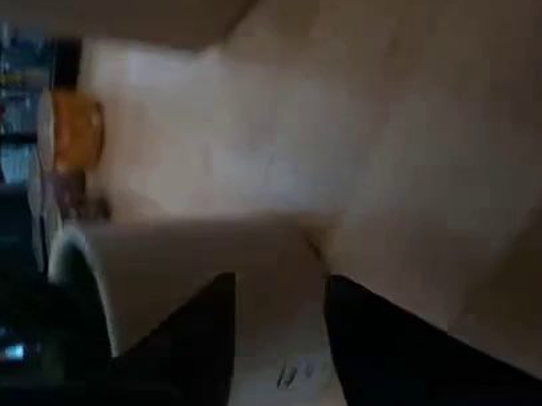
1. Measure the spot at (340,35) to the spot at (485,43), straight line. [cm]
4.5 centimetres.
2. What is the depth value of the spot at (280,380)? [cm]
12.7 centimetres.
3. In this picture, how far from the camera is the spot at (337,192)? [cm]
13.9 centimetres.
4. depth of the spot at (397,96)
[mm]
121 millimetres.
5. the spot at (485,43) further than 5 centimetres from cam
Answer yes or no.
Yes.
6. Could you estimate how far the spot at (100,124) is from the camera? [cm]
32.0 centimetres.
